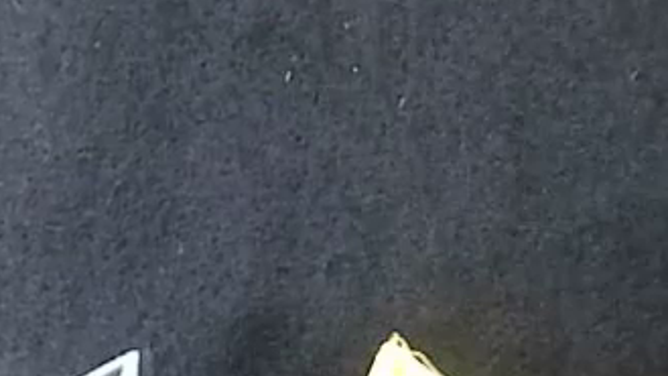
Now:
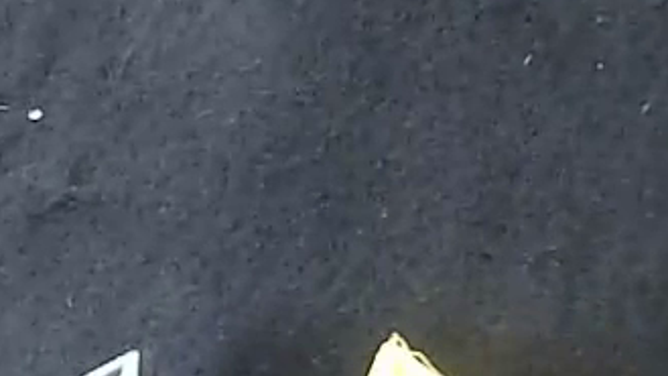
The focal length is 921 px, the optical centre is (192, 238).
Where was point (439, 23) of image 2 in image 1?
[200, 58]
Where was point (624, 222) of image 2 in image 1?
[400, 215]
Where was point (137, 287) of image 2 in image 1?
out of view
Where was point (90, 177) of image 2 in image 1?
out of view
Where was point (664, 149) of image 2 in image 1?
[424, 139]
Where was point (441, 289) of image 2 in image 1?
[246, 312]
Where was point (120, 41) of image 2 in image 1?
out of view
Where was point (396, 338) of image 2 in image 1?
moved
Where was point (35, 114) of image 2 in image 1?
out of view
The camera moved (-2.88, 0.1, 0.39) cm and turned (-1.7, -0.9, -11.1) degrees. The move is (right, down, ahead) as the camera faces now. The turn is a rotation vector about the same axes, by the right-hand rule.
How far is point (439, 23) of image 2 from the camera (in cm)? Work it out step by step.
In image 1: (200, 58)
Lens distortion: small
With the camera's turn undone = (200, 58) rotated by (1.7, 0.9, 11.1) degrees = (252, 36)
Disparity in x = 252 − 439 = -187 px
Pixels from centre = 252 − 192 = 60 px
Depth = (focal length × move right − pixels from centre × move ahead) ÷ disparity = (921 × (-2.88) − 60 × 0.39) ÷ (-187) = (-2652.48 − 23.4) ÷ (-187) = -2675.88 ÷ (-187) = 14.3 cm
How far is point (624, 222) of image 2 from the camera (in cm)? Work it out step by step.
In image 1: (400, 215)
Lens distortion: small
With the camera's turn undone = (400, 215) rotated by (1.7, 0.9, 11.1) degrees = (418, 230)
Disparity in x = 418 − 624 = -206 px
Pixels from centre = 418 − 192 = 226 px
Depth = (focal length × move right − pixels from centre × move ahead) ÷ disparity = (921 × (-2.88) − 226 × 0.39) ÷ (-206) = (-2652.48 − 88.14) ÷ (-206) = -2740.62 ÷ (-206) = 13.3 cm
